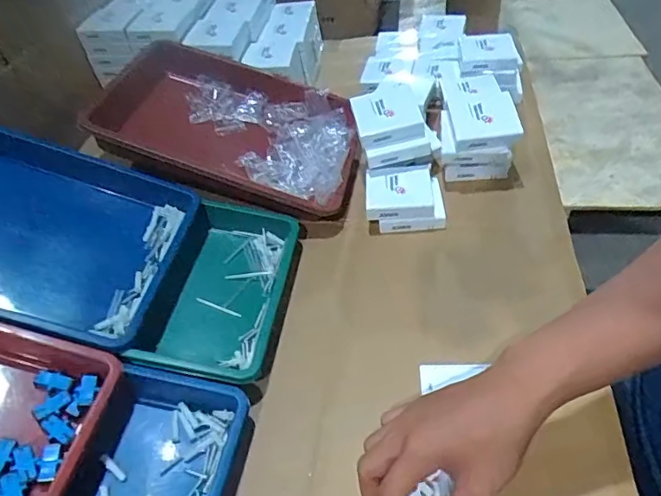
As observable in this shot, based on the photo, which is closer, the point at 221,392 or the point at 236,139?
the point at 221,392

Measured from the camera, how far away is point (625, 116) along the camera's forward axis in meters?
1.832

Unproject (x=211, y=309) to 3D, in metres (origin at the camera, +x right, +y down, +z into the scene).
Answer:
(-0.134, 0.069, 0.557)

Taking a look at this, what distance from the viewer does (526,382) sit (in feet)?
1.169

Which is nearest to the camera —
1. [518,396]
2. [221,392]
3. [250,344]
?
[518,396]

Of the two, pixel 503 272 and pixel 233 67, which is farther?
pixel 233 67

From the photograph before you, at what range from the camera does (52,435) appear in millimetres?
431

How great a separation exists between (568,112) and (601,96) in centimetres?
20.6

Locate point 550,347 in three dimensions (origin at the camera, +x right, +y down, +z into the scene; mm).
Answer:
(164, 74, 368)

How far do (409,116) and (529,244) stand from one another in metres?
0.232

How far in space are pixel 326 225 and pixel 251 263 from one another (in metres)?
0.121

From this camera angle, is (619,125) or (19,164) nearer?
(19,164)

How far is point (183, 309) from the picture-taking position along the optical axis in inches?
21.41

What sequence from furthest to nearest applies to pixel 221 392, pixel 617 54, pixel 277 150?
pixel 617 54
pixel 277 150
pixel 221 392

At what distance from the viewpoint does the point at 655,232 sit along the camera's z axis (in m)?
1.552

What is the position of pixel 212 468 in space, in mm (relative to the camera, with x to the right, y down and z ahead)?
(-107, 201, 451)

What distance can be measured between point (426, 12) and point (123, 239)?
7.855 feet

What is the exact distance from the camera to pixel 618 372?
1.174 feet

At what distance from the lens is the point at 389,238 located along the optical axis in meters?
0.639

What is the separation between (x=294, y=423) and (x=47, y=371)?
0.782 feet

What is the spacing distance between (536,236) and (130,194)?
0.503 metres

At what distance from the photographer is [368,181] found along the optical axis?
66.7cm

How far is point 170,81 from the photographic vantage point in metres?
0.745
